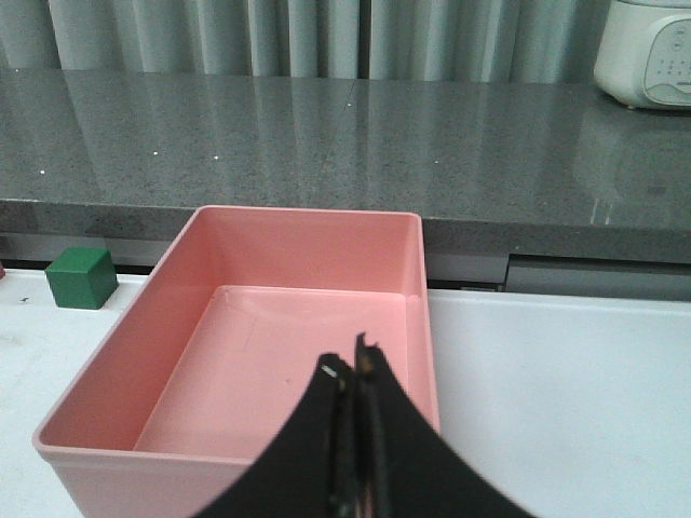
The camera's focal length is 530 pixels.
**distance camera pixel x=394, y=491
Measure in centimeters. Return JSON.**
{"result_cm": 6.6}

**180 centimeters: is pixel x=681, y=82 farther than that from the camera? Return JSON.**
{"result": false}

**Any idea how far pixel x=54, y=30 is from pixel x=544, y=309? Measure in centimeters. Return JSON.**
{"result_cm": 118.9}

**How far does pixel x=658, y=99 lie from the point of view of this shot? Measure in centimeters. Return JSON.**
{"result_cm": 87.6}

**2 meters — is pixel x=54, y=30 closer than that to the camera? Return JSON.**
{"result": true}

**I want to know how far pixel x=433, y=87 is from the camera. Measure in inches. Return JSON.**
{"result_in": 42.2}

